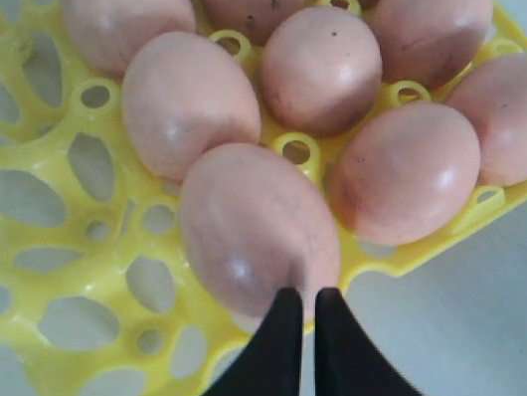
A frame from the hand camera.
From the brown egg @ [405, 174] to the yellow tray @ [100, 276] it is 0.099m.
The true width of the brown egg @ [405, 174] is 0.050m.
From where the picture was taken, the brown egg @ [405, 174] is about 0.144m away.
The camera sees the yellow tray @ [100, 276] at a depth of 0.154m.
